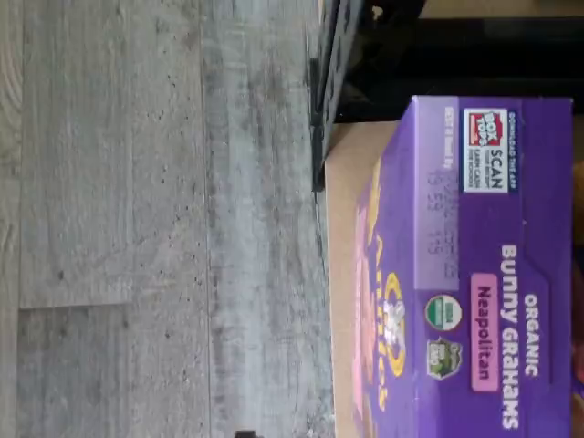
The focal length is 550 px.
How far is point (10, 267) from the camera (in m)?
0.42
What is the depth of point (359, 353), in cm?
27.9
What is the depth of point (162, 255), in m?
0.42
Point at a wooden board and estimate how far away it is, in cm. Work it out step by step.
Location: (268, 297)
Opposite edges: (207, 220), (316, 217)
Span in the image = √((316 - 207)² + (220 - 217)²) = 109 px
Actual span ≈ 8.6 cm
Depth = focal length · actual span / span in the image = 550 · 8.6 / 109 = 43.4 cm
